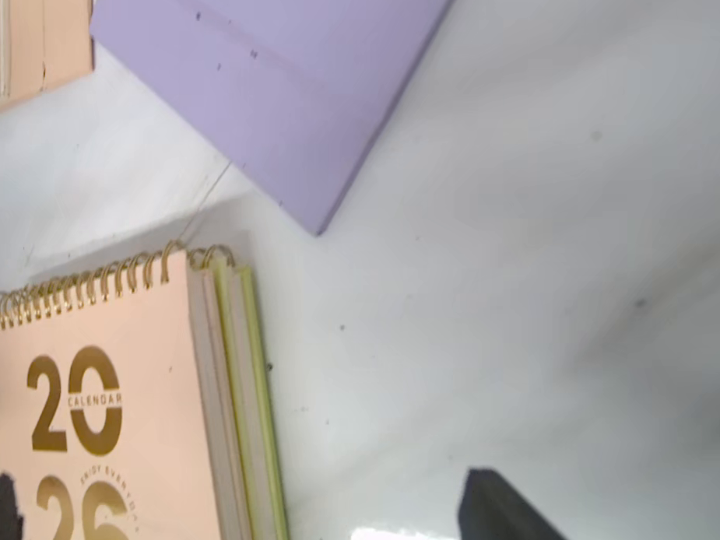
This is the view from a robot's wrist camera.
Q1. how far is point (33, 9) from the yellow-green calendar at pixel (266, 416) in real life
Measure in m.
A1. It's about 0.233 m.

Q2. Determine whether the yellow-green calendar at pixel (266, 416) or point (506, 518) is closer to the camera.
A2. Point (506, 518), by the look of it.

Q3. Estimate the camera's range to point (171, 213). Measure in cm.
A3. Point (171, 213) sits about 19.7 cm away.

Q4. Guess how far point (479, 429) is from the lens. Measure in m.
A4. Estimated at 0.148 m.

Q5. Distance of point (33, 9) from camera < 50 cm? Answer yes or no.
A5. yes

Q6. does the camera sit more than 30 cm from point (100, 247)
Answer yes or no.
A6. no

